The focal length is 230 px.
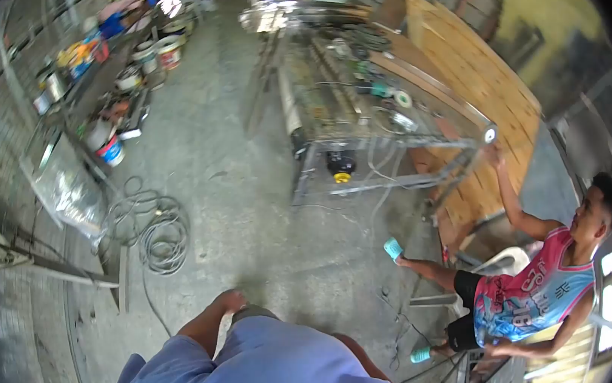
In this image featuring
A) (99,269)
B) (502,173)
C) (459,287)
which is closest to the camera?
(502,173)

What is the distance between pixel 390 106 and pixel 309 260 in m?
1.004

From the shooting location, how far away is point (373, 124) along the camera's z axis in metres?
0.935

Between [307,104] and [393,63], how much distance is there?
773 mm

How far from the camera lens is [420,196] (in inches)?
67.99

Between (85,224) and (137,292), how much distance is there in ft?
1.995

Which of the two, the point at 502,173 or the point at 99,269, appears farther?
the point at 99,269

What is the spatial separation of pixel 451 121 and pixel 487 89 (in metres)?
0.810

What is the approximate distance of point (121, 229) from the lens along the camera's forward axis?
1.213 metres

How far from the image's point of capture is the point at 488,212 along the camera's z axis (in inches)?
52.48

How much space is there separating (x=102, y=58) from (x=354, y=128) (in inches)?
64.98

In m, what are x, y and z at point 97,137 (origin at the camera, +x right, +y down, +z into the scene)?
(-1.450, -0.406, 1.100)

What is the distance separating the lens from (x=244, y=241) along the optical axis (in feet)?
4.471

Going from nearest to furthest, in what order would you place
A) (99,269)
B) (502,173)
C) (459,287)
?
(502,173), (459,287), (99,269)

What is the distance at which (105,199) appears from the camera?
1169mm

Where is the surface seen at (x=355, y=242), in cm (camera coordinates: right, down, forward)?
(33.4, 34.0, 152.3)

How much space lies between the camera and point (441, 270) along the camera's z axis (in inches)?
41.99

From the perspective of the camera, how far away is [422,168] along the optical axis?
74.56 inches

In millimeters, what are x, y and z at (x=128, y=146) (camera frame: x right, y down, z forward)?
(-1434, -383, 1463)

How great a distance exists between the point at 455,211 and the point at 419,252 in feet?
1.457

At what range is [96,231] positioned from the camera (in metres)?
1.055
